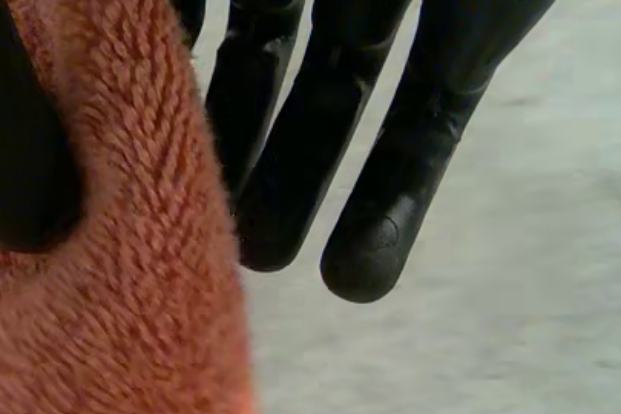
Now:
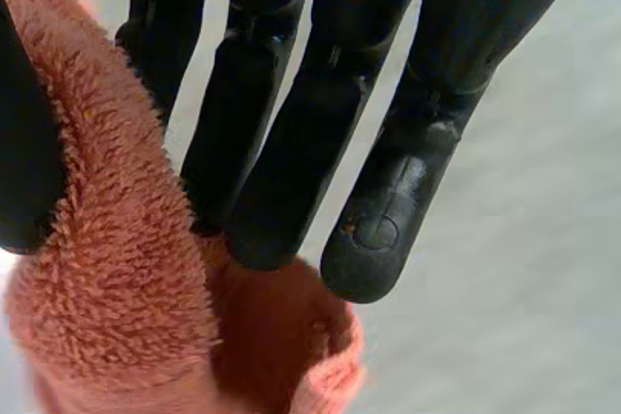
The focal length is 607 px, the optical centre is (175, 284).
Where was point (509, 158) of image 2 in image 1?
[460, 218]
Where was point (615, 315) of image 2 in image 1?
[590, 359]
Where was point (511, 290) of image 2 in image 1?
[486, 347]
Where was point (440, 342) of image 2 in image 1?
[427, 409]
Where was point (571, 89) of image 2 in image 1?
[506, 145]
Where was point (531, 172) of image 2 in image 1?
[483, 229]
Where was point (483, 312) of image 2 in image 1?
[463, 372]
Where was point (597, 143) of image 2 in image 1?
[540, 193]
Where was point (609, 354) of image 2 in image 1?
[592, 399]
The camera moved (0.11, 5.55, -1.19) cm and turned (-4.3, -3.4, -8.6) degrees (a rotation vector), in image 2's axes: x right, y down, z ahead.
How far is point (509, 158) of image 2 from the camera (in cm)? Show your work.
In image 1: (460, 218)
Lens distortion: small
With the camera's turn undone = (460, 218) rotated by (4.3, 3.4, 8.6) degrees = (518, 217)
Shift in y = 217 - 158 = 59 px
Pixels from centre = 217 - 284 = -67 px
Depth = (focal length * move down - pixels from centre * move ahead) / shift = (607 * 5.55 - (-67) * (-1.19)) / 59 = (3368.85 - 79.73) / 59 = 3289.12 / 59 = 55.7 cm
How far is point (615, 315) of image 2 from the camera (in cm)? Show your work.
In image 1: (590, 359)
Lens distortion: too large to triangulate
Depth by eye: about 51.6 cm
